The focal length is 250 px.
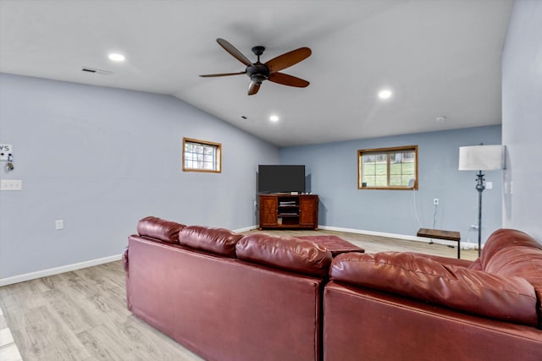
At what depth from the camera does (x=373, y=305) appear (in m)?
0.99

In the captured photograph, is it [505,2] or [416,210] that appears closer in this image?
[505,2]

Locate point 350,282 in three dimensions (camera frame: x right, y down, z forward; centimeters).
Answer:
(34, 44, 109)

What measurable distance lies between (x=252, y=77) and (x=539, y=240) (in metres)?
2.65

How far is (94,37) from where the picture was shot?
243cm

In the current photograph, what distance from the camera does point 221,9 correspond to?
2.22m

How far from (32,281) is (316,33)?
4334mm

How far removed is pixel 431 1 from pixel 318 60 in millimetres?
1265

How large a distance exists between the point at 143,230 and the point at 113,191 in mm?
2163

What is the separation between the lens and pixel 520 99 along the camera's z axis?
194 centimetres

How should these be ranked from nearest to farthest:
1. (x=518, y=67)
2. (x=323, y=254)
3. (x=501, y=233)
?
1. (x=323, y=254)
2. (x=501, y=233)
3. (x=518, y=67)

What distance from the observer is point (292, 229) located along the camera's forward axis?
6.24 metres

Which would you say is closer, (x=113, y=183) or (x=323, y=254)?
(x=323, y=254)

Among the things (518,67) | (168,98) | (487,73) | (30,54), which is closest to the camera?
(518,67)

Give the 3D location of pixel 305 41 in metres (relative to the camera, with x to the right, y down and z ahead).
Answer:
(0.39, -1.56, 2.86)

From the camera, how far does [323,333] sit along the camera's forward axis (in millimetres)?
1133

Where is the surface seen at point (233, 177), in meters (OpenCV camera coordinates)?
(-0.86, -0.08, 5.82)

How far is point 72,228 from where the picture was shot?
11.2 ft

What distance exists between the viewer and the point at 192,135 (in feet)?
16.2

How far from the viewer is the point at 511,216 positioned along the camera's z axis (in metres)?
2.35

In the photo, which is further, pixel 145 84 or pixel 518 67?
pixel 145 84

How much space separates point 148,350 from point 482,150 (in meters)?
3.51

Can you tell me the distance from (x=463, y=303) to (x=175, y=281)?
5.25 ft
